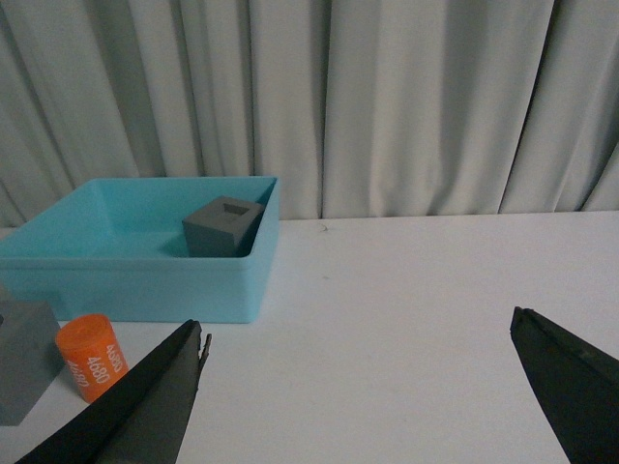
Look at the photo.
For pointing at the orange cylinder at (x=87, y=342), the required shift in the wrist image is down.
The lateral move that lines the hand up with the orange cylinder at (x=87, y=342) is 21 cm to the left.
The orange cylinder at (x=87, y=342) lies ahead of the gripper tips, along the gripper axis, by 18 cm.
